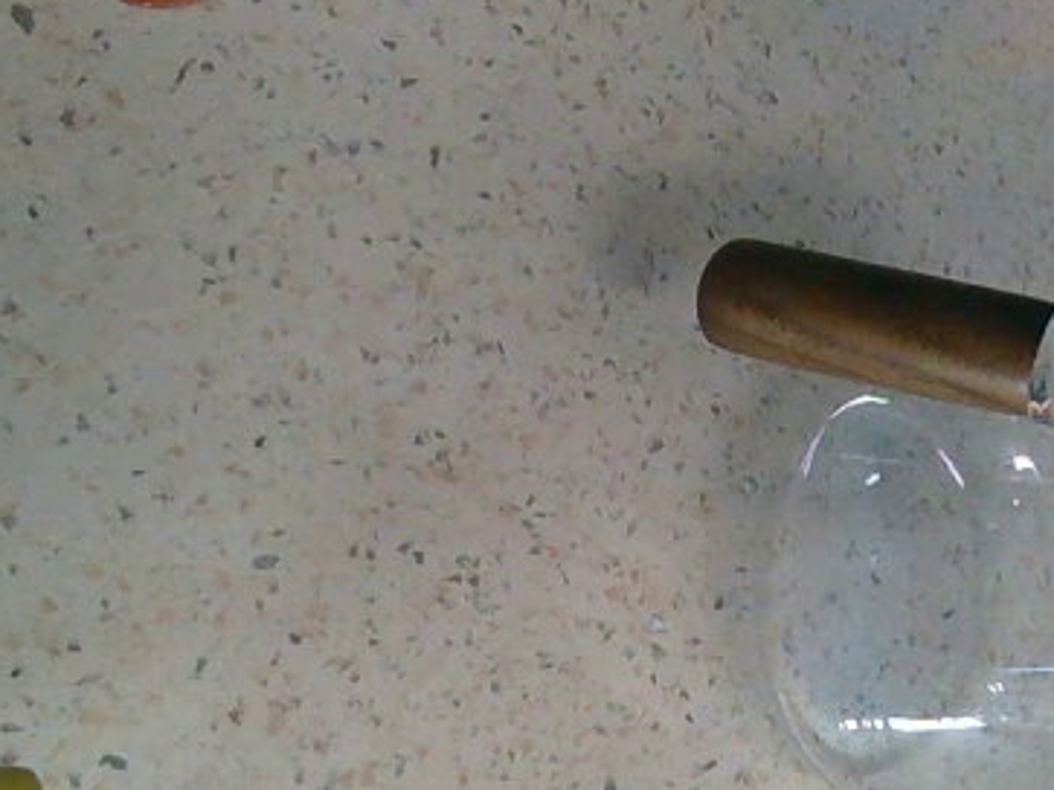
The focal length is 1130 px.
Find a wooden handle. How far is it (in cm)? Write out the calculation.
Location: (808, 309)
Edge pixels: (702, 286), (1034, 359)
Apparent size = √((1034 - 702)² + (359 - 286)²) = 340 px
Real size ≈ 6.0 cm
Distance from the camera = focal length · real size / apparent size = 1130 · 6.0 / 340 = 19.9 cm
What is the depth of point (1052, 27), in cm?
36.6
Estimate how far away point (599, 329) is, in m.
0.238
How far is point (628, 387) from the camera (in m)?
0.242
